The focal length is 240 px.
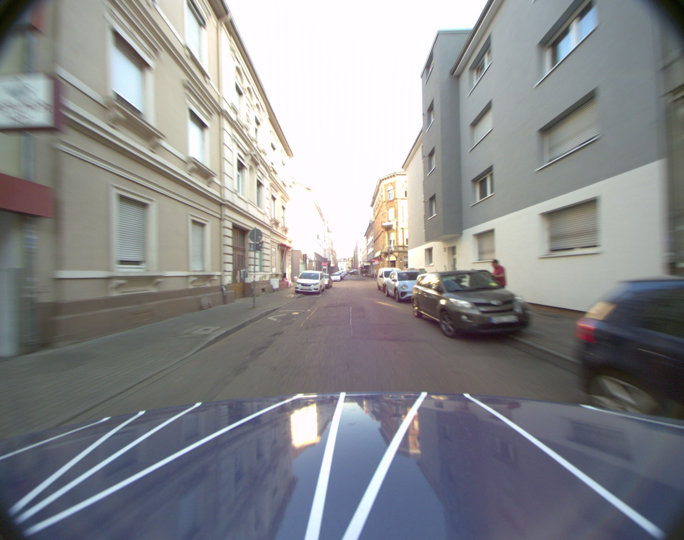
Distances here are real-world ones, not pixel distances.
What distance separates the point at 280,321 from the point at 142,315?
381 centimetres

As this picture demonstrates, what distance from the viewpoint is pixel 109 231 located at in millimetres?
5842

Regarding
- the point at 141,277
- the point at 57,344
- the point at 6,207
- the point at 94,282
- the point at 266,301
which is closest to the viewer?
the point at 6,207

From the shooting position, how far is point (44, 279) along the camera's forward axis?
464 cm

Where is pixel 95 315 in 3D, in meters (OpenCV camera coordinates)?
(-5.63, 0.97, 5.45)

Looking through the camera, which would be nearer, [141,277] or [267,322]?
[141,277]

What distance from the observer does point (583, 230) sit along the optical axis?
639 cm

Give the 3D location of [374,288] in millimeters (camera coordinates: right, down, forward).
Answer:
(2816, 1483, 21963)

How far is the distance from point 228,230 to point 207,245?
1418 millimetres

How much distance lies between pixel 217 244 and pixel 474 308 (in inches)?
406

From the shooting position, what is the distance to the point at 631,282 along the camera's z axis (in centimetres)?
509

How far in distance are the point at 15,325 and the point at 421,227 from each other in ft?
65.7

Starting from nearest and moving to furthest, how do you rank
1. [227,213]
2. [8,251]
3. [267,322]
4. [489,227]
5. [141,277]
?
[8,251] < [141,277] < [267,322] < [489,227] < [227,213]

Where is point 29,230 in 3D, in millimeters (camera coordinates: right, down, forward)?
(-5813, -774, 4454)

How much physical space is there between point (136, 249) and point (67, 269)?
1.89 meters

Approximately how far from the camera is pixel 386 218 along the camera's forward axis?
38677 millimetres

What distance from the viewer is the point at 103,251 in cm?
568

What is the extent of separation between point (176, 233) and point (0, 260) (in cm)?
413

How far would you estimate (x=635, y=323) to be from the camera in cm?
209

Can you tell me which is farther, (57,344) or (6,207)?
(57,344)

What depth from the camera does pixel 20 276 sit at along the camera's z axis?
4187 millimetres

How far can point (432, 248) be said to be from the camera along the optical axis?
17484 mm

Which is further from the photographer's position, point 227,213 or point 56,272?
point 227,213
